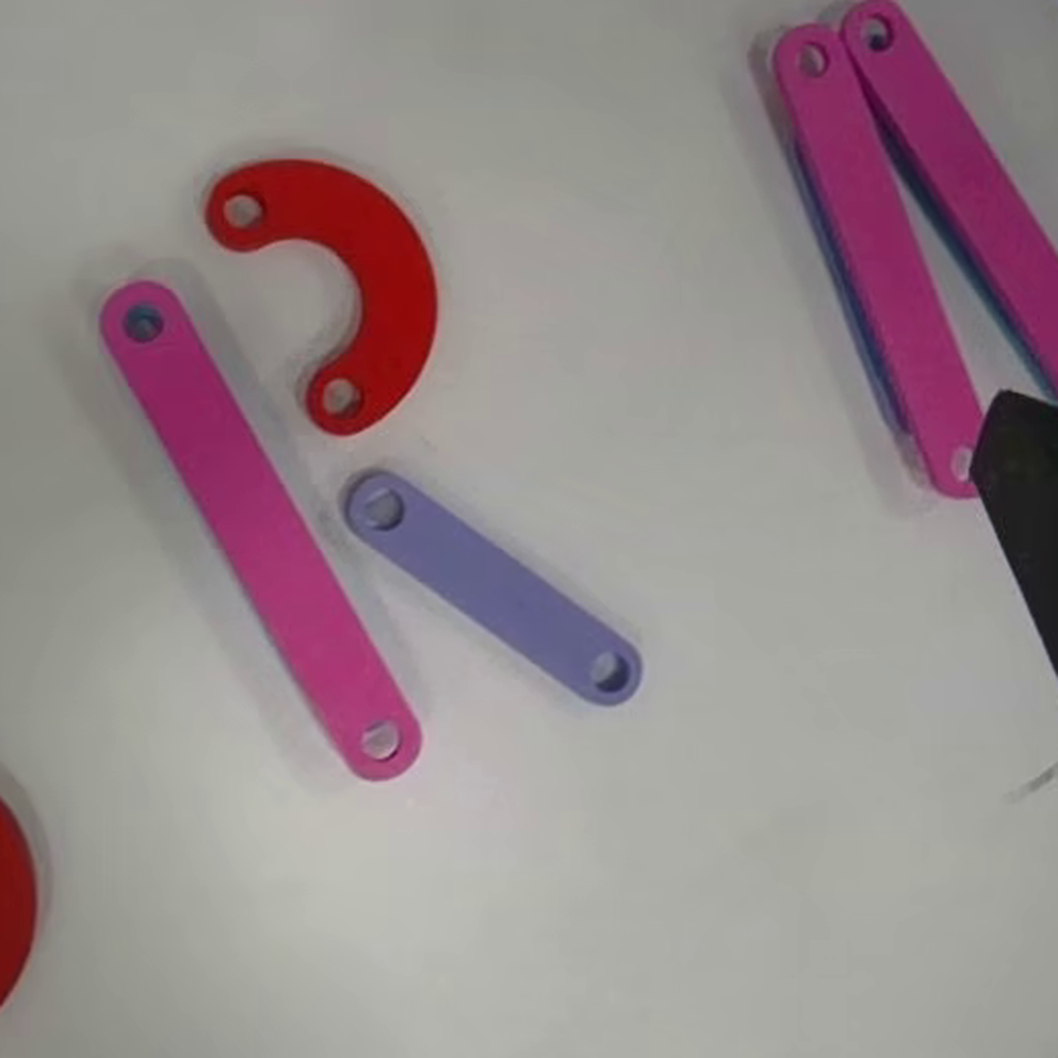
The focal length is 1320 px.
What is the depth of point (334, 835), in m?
0.324
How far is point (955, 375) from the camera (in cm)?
34.3
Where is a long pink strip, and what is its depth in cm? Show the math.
Position in the image: (808, 60)
Edge pixels: (797, 30), (968, 496)
Size in pixels = √((968 - 797)² + (496 - 30)²) = 496 px
Actual size ≈ 12.9 cm
Depth = focal length · actual size / size in pixels = 1320 · 12.9 / 496 = 34.3 cm
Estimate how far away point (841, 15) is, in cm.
35.0
